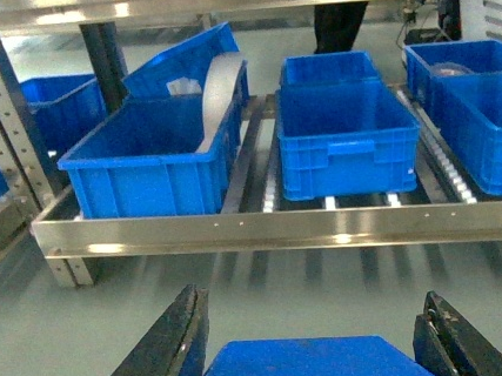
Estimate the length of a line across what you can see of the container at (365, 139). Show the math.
True size ≈ 31.0 cm
Edges: (279, 144), (418, 136)
Size in pixels = sqrt((418 - 279)^2 + (144 - 136)^2) = 139 px
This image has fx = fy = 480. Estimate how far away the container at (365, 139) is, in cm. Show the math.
Depth = focal length * true size / size in pixels = 480 * 31.0 / 139 = 107.1 cm
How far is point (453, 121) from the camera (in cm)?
129.9
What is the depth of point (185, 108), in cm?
147.0
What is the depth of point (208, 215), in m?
1.073
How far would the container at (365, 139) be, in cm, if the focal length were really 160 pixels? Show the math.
Depth = focal length * true size / size in pixels = 160 * 31.0 / 139 = 35.7 cm
